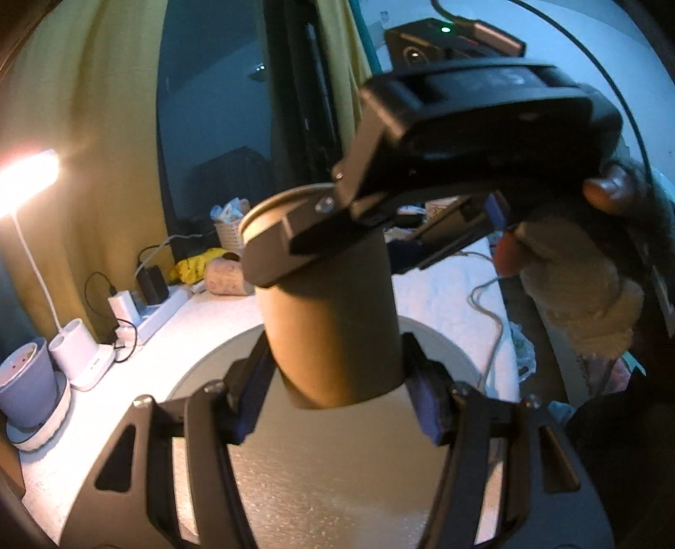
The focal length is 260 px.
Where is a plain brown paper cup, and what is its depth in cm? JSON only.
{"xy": [331, 321], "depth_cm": 8.7}
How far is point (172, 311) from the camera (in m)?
0.417
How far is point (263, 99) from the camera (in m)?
1.023
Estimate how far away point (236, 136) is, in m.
0.844
